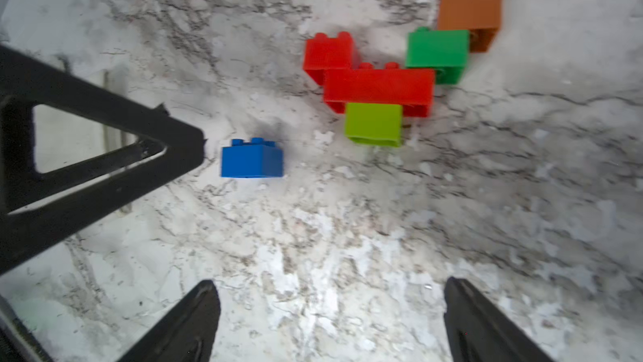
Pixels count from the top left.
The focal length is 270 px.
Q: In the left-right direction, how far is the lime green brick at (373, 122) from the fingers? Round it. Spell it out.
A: right three centimetres
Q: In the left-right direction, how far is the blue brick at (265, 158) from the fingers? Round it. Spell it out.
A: left four centimetres
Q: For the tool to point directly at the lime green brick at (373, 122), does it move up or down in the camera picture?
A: up
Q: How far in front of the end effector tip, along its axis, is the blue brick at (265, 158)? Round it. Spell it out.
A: nine centimetres
